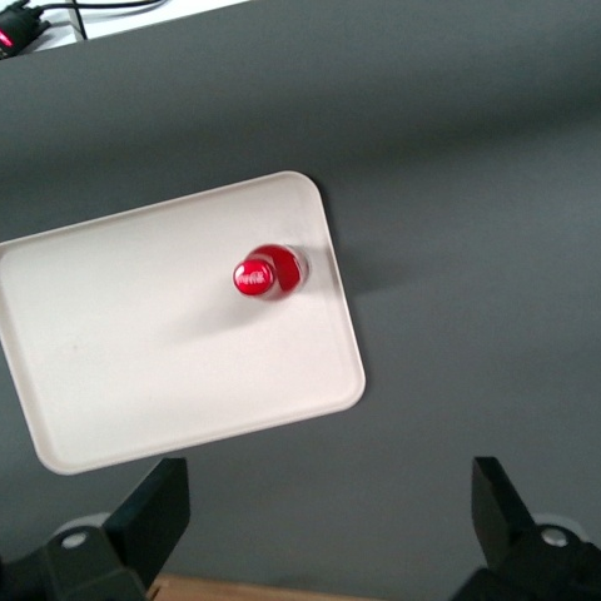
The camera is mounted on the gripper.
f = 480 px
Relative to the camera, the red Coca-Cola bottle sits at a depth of 13.6 inches.
